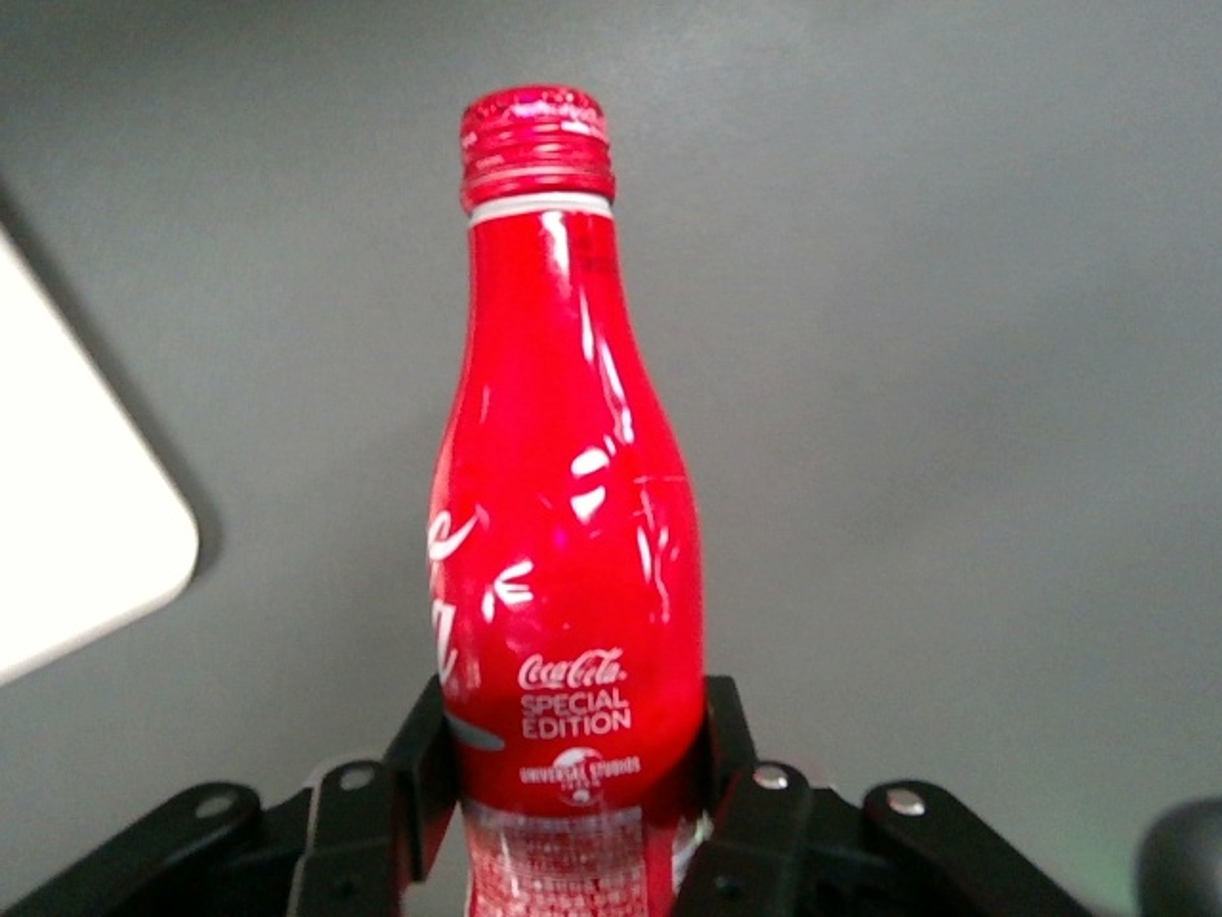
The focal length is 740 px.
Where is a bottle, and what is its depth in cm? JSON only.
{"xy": [566, 587], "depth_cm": 10.9}
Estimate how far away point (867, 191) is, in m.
0.401
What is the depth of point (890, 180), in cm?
40.1
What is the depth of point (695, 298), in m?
0.401
